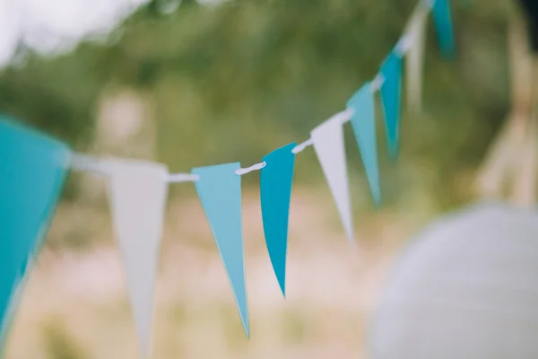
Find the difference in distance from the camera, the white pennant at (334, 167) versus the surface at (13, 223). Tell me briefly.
Close to 23.6 centimetres.

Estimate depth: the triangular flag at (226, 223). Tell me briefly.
86.8 centimetres.

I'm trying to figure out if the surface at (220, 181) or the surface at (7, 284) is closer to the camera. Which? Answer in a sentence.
The surface at (7, 284) is nearer.

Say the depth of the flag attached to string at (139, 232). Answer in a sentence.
That's 84.3 centimetres.

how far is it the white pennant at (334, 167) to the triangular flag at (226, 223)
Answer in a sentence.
That's roughly 17.2 centimetres.

